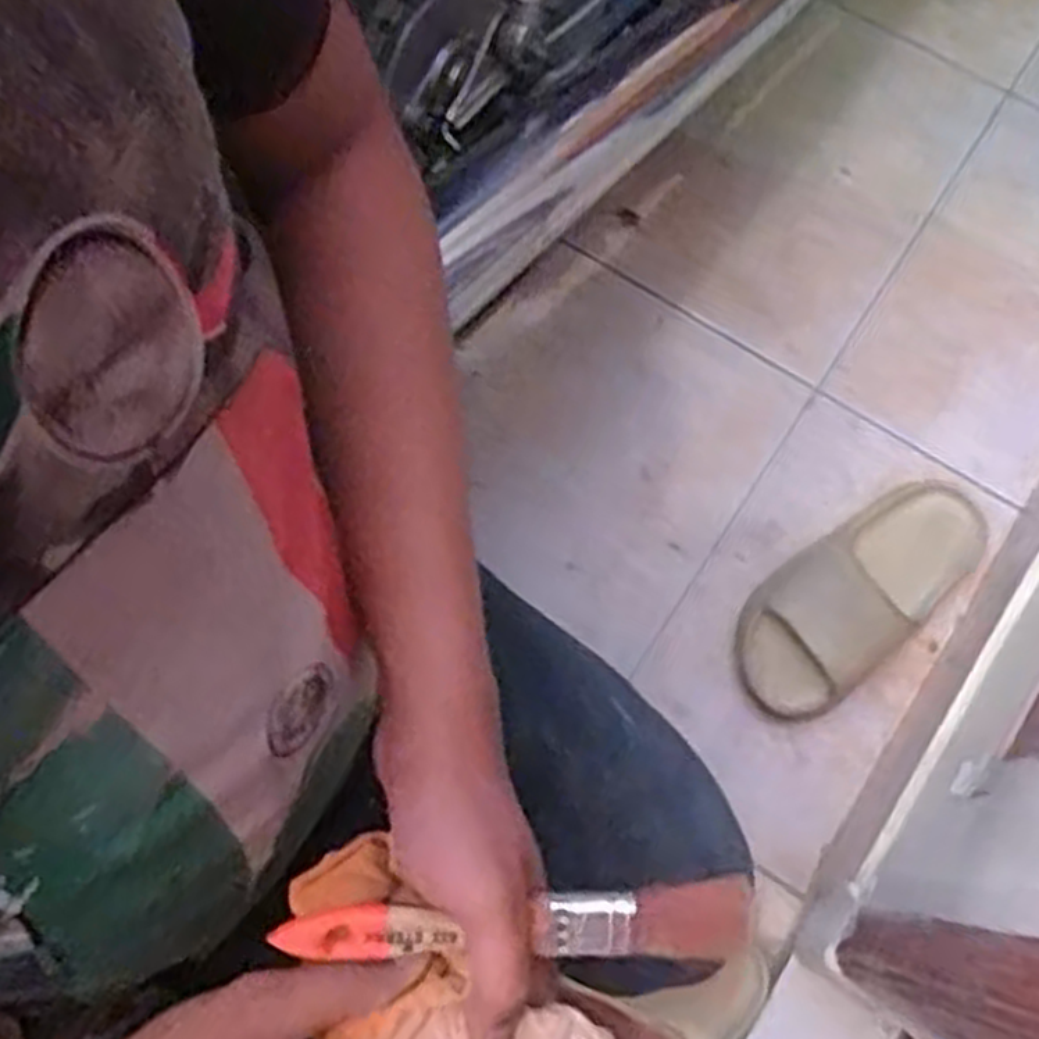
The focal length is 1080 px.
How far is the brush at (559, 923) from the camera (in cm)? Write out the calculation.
Edge pixels: (270, 932), (752, 929)
True span parallel to the image plane ≈ 18.0 cm
Apparent span = √((752 - 270)² + (932 - 929)²) = 482 px
Depth = focal length × true span / apparent span = 1080 × 18.0 / 482 = 40.3 cm
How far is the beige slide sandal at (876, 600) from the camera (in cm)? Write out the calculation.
Edge pixels: (748, 694), (966, 495)
True span parallel to the image plane ≈ 24.7 cm
Apparent span = √((966 - 748)² + (694 - 495)²) = 295 px
Depth = focal length × true span / apparent span = 1080 × 24.7 / 295 = 90.4 cm
